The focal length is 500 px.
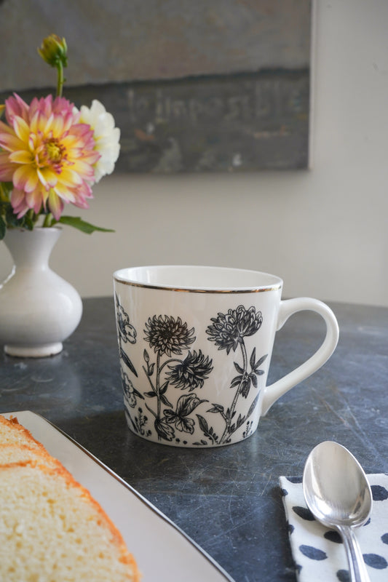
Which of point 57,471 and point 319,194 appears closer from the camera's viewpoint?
point 57,471

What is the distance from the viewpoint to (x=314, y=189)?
182 centimetres

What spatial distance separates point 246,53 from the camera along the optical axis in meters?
1.73

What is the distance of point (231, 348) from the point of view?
399mm

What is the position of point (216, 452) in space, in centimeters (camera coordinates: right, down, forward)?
(2, 13, 40)

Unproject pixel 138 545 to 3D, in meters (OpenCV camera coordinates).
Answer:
(-0.03, 0.13, 0.25)

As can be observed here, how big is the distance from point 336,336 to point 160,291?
163 millimetres

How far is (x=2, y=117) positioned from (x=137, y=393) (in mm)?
1219

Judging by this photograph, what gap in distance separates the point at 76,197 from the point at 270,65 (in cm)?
134

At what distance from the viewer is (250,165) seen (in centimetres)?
178

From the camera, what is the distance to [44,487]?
285 mm

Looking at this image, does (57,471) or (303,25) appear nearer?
(57,471)

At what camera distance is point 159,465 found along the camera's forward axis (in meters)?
0.37

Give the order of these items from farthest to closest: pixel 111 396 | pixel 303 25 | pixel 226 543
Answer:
1. pixel 303 25
2. pixel 111 396
3. pixel 226 543

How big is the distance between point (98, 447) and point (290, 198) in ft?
5.18

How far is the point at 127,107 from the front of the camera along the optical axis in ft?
6.12

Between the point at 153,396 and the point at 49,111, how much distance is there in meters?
0.36

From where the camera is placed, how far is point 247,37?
68.1 inches

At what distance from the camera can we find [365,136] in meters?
1.76

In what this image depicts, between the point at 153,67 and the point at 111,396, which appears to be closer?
the point at 111,396

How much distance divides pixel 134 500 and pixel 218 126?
1.66 metres

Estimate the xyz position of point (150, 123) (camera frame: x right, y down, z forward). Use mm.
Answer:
(-161, -617, 1851)

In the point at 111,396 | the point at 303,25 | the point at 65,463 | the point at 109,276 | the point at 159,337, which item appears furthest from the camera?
the point at 109,276
